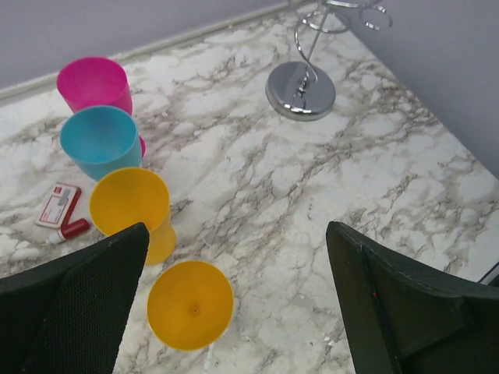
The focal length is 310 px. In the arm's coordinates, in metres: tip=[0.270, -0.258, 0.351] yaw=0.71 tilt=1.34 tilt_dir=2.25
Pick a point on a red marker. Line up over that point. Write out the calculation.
Red marker: at (76, 227)
Where the gripper would land: (216, 305)
Error right in the image ≈ -0.211 m
Error up in the image ≈ 0.104 m
Image right, in the arm's axes = (cos(yaw), sin(yaw)) = (cos(0.71), sin(0.71)) = (0.758, 0.652)
Image up, in the arm's axes = (-sin(yaw), cos(yaw)) = (-0.652, 0.758)
Move = error right * image right + error up * image up = -0.211 * (0.758, 0.652) + 0.104 * (-0.652, 0.758) = (-0.228, -0.059) m
New position = tip + move = (0.270, -0.258) + (-0.228, -0.059) = (0.042, -0.317) m
Distance to move = sqrt((-0.228)^2 + (-0.059)^2) = 0.236 m
Lined up to begin with (within 0.02 m)? 0.236 >= 0.02, so no
